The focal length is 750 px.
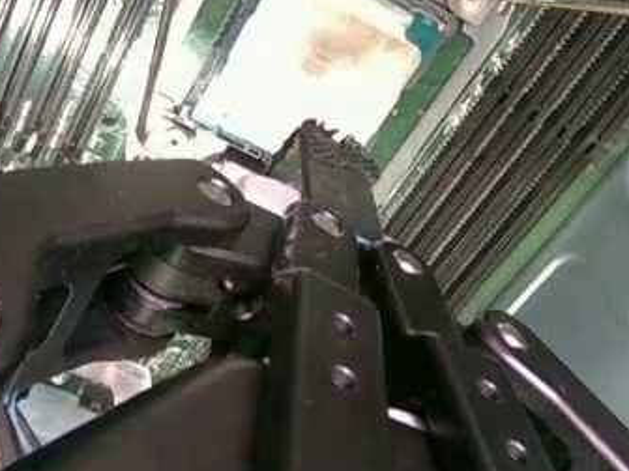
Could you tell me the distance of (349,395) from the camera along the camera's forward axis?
81 mm

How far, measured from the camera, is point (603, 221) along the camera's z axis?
214 mm

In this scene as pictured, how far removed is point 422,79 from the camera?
0.196m

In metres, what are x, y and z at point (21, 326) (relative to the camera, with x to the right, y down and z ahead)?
(-0.028, 0.009, 0.070)

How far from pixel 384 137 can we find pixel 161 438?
14.5 cm

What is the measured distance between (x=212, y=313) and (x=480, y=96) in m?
0.117

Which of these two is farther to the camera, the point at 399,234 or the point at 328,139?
the point at 399,234

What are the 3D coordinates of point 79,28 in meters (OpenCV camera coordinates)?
(-0.059, -0.052, 0.181)

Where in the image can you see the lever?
(626, 12)

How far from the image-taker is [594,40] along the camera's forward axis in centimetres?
19.2

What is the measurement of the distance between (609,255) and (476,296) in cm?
4.4

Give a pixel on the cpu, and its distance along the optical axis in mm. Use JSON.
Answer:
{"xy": [309, 53], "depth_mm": 183}

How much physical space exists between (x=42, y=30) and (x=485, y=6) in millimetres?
110

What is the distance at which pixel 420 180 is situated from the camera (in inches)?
8.39

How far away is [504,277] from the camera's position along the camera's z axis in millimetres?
233

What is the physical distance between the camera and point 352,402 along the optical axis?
3.16 inches

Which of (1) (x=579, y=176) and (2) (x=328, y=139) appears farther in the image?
(1) (x=579, y=176)

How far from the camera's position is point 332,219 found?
0.126 meters

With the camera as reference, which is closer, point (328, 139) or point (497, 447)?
point (497, 447)
